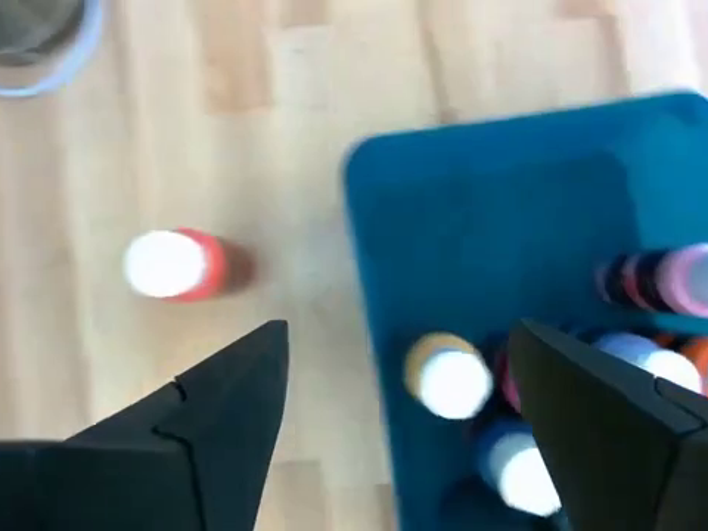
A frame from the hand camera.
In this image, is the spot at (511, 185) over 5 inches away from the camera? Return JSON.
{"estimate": true}
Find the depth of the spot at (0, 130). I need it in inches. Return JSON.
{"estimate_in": 11.7}
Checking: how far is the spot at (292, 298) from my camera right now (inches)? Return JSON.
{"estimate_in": 11.5}
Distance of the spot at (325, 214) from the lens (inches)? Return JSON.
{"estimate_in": 11.5}
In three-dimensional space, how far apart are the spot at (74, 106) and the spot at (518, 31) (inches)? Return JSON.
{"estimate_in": 11.0}
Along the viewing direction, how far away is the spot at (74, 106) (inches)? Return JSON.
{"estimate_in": 11.7}
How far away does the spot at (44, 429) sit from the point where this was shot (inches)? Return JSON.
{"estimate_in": 11.5}
